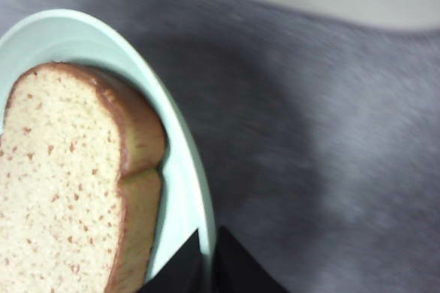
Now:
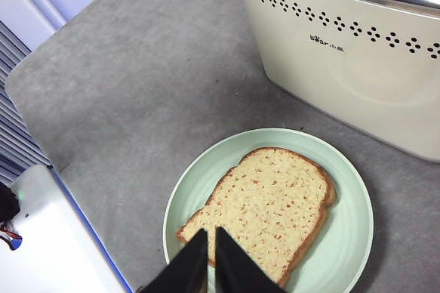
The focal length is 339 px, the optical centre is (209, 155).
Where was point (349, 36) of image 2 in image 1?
out of view
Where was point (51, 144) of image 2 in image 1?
out of view
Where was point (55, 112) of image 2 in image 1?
out of view
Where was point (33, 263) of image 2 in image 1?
out of view
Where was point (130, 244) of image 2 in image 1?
out of view
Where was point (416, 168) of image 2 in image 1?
[371, 50]
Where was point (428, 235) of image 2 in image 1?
[410, 197]
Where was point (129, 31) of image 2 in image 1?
out of view
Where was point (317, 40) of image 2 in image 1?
out of view
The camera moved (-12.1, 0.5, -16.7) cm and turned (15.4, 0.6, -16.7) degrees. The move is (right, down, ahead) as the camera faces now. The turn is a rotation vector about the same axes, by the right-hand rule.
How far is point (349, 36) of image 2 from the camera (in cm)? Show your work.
In image 1: out of view, so can't triangulate
Depth ≈ 25.1 cm
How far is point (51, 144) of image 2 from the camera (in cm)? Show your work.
In image 1: out of view, so can't triangulate
Depth ≈ 52.3 cm
